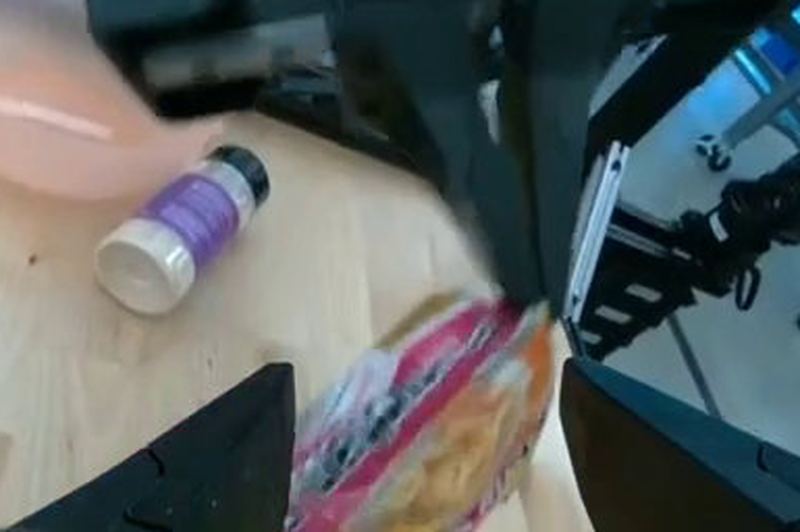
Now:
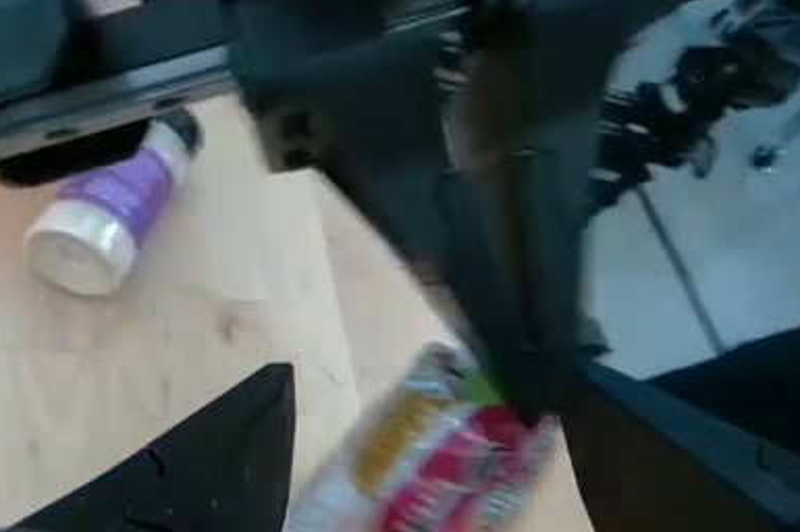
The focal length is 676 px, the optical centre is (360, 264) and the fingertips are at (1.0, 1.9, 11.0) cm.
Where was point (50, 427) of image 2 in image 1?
[88, 426]
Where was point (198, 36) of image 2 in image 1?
[307, 6]
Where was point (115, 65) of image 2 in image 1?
[249, 19]
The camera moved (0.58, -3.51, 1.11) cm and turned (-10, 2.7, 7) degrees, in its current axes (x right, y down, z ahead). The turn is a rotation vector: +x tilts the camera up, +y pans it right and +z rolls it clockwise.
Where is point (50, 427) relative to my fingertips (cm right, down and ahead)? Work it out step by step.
Match in image 1: (88, 426)
Lens distortion: small
Corrected for the turn = (88, 426) rotated by (10, -2.7, -7) degrees = (74, 340)
Disparity in y = 340 − 427 = -87 px
Pixels from centre = 340 − 264 = 76 px
Depth = (focal length × move down − pixels from centre × move ahead) ÷ disparity = (676 × (-3.51) − 76 × 1.11) ÷ (-87) = (-2372.76 − 84.36) ÷ (-87) = -2457.12 ÷ (-87) = 28.2 cm
Right of the camera = (x − centre x) × depth ÷ focal length = (50 − 360) × 28.2 ÷ 676 = -12.9 cm
Down from the camera = (y − centre y) × depth ÷ focal length = (427 − 264) × 28.2 ÷ 676 = 6.8 cm
Offset = (right, down, depth) − fingertips = (-12.9, 6.8, 28.2) − (1.0, 1.9, 11.0) = (-13.9, 4.9, 17.2) cm
Between the fingers? no
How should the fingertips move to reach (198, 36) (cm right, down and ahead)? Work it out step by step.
Match in image 1: (307, 6)
Lens distortion: small
Corrected for the turn = (307, 6) rotated by (10, -2.7, -7) degrees = (227, -131)
Disparity in y = -131 − 36 = -167 px
Pixels from centre = -131 − 264 = -395 px
Depth = (focal length × move down − pixels from centre × move ahead) ÷ disparity = (676 × (-3.51) − (-395) × 1.11) ÷ (-167) = (-2372.76 − (-438.45)) ÷ (-167) = -1934.31 ÷ (-167) = 11.6 cm
Right of the camera = (x − centre x) × depth ÷ focal length = (198 − 360) × 11.6 ÷ 676 = -2.8 cm
Down from the camera = (y − centre y) × depth ÷ focal length = (36 − 264) × 11.6 ÷ 676 = -3.9 cm
Offset = (right, down, depth) − fingertips = (-2.8, -3.9, 11.6) − (1.0, 1.9, 11.0) = (-3.8, -5.8, 0.6) cm
Between the fingers? no
